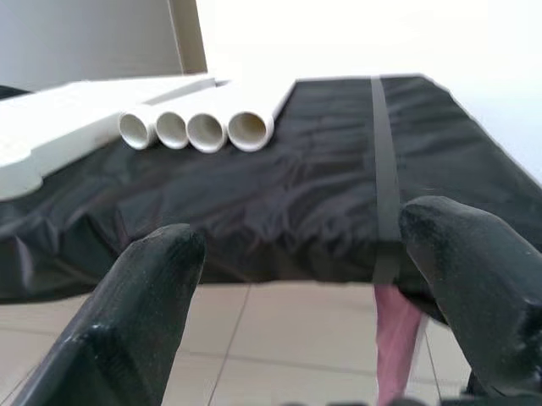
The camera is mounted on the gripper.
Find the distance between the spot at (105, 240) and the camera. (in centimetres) It's roughly 29 cm from the lens.
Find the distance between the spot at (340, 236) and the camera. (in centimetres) It's roughly 25 cm from the lens.
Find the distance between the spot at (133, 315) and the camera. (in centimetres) It's roughly 6 cm from the lens.
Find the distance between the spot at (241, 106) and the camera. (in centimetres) It's roughly 43 cm from the lens.
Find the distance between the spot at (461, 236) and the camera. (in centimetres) It's roughly 7 cm from the lens.
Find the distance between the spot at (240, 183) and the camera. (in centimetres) It's roughly 33 cm from the lens.
